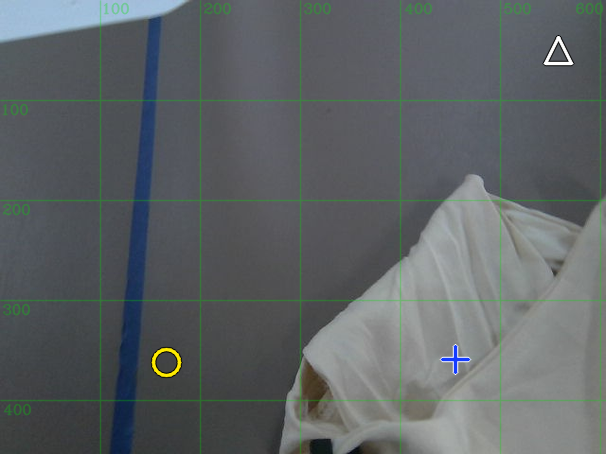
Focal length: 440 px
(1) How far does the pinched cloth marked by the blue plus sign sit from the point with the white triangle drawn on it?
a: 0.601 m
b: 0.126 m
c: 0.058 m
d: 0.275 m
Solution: d
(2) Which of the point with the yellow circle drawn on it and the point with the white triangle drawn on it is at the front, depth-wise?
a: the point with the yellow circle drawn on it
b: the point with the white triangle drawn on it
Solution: a
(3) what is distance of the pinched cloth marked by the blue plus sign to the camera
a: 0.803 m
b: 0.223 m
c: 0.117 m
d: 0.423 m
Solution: b
